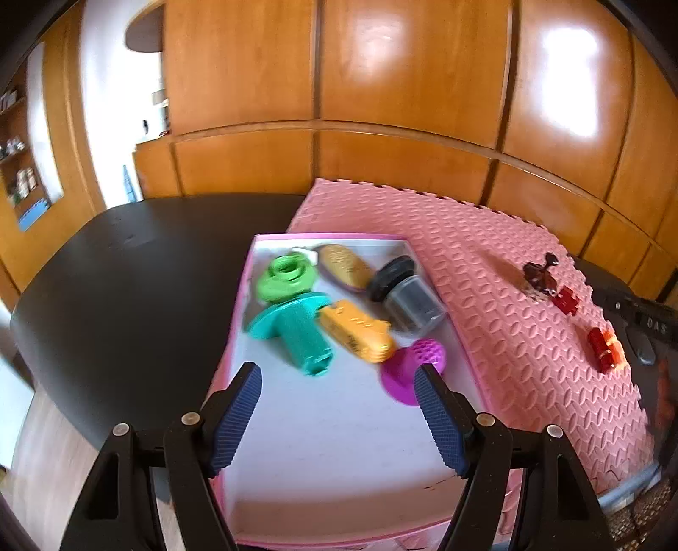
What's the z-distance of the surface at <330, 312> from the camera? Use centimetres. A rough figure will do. It's roughly 23 centimetres from the lens.
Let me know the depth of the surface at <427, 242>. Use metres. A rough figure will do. About 0.37 metres from the camera.
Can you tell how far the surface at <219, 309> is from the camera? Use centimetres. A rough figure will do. It's roughly 29 centimetres from the lens.
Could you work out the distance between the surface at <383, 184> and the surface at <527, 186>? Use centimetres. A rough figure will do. Straight line: 35 centimetres.
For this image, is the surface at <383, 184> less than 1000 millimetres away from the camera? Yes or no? yes
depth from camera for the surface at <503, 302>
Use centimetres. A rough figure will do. Roughly 29 centimetres.
